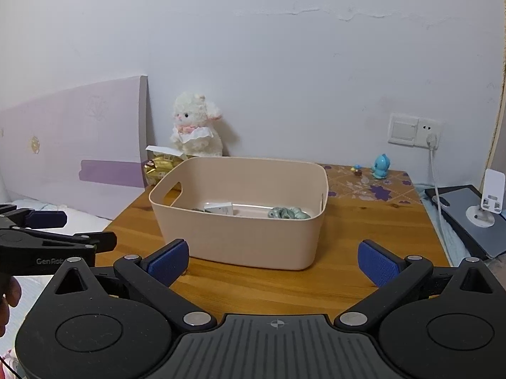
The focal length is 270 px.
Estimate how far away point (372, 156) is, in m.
0.772
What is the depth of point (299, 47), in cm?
66.4
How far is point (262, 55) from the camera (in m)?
0.689
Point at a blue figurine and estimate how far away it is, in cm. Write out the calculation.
Position in the image: (382, 164)
Endpoints: (377, 178), (384, 153)
Apparent size = √((384 − 377)² + (178 − 153)²) = 26 px
Actual size ≈ 7.3 cm
Distance = focal length × actual size / apparent size = 270 × 7.3 / 26 = 75.8 cm
